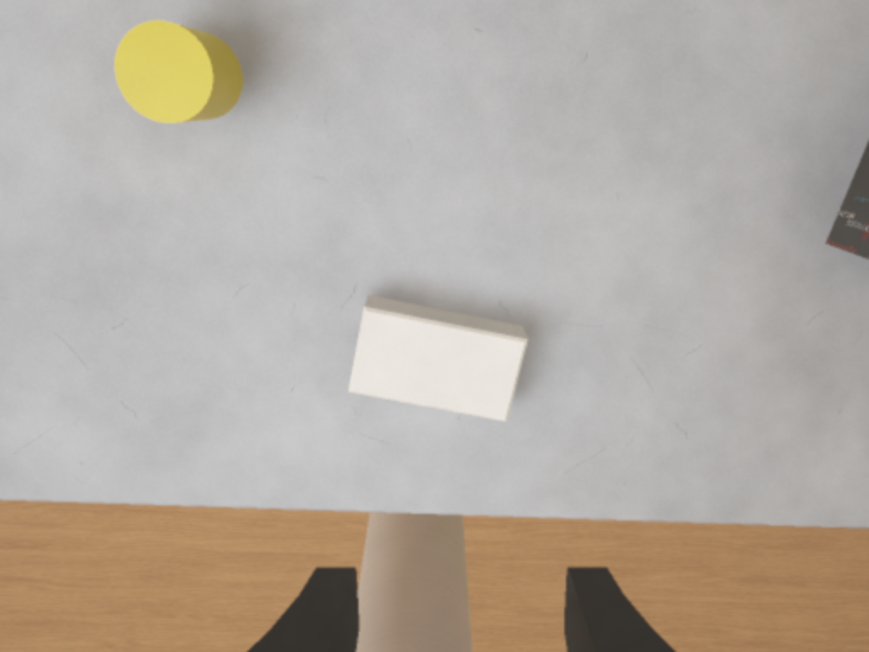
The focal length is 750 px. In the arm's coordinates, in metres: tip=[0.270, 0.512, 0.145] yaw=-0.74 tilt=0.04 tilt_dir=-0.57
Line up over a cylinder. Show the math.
Cylinder: pixel (177, 73)
Where the gripper would land: (443, 289)
Gap right in the picture ~ -0.082 m
Gap up in the picture ~ 0.078 m
Picture right, in the arm's axes = (cos(yaw), sin(yaw)) = (cos(-0.74), sin(-0.74)) = (0.738, -0.674)
Picture up, in the arm's axes = (-sin(yaw), cos(yaw)) = (0.674, 0.738)
Move = gap right * picture right + gap up * picture up = -0.082 * (0.738, -0.674) + 0.078 * (0.674, 0.738) = (-0.008, 0.113) m
New position = tip + move = (0.270, 0.512) + (-0.008, 0.113) = (0.262, 0.625) m
Distance to move = sqrt((-0.008)**2 + 0.113**2) = 0.113 m
Lined up to begin with (within 0.02 m)? 0.113 >= 0.02, so no
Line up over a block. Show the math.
Block: pixel (437, 358)
Where the gripper would land: (443, 289)
Gap right in the picture ~ -0.003 m
Gap up in the picture ~ -0.022 m
Picture right, in the arm's axes = (cos(yaw), sin(yaw)) = (cos(-0.74), sin(-0.74)) = (0.738, -0.674)
Picture up, in the arm's axes = (-sin(yaw), cos(yaw)) = (0.674, 0.738)
Move = gap right * picture right + gap up * picture up = -0.003 * (0.738, -0.674) + (-0.022) * (0.674, 0.738) = (-0.017, -0.014) m
New position = tip + move = (0.270, 0.512) + (-0.017, -0.014) = (0.253, 0.498) m
Distance to move = sqrt((-0.017)**2 + (-0.014)**2) = 0.022 m
Lined up to begin with (within 0.02 m)? 0.022 >= 0.02, so no
